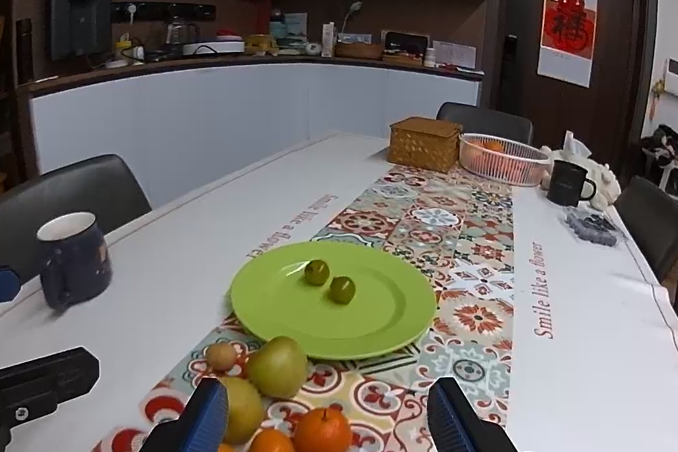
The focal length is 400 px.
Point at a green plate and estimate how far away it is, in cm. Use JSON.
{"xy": [392, 309], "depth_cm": 42.7}
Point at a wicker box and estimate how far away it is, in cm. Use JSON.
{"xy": [428, 144], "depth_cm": 91.5}
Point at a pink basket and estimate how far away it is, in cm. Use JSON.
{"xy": [522, 164], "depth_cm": 86.4}
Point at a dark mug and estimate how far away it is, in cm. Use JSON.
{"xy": [74, 253], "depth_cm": 38.3}
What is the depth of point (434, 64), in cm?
190.4
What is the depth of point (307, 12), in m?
2.064
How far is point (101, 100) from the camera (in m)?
0.941
